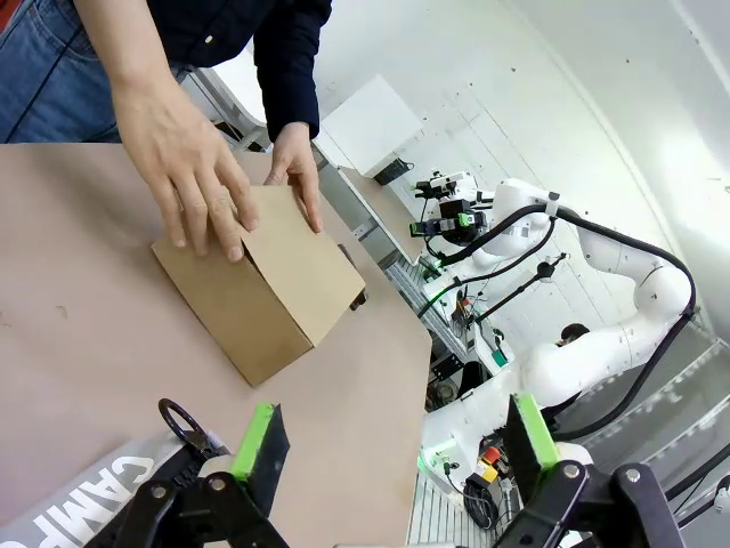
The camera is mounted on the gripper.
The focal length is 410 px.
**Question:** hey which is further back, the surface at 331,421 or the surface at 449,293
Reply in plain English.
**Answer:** It's the surface at 449,293.

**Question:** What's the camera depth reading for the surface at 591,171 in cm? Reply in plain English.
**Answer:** It's roughly 289.7cm from the lens.

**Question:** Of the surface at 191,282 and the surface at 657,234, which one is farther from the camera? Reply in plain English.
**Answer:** That would be the surface at 657,234.

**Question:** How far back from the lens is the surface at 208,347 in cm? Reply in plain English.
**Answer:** Its depth is about 37.8cm.

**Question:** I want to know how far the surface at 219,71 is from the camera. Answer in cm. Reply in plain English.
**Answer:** About 96.2cm from the camera.

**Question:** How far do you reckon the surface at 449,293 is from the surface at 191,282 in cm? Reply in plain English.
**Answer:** Just about 175.4cm.

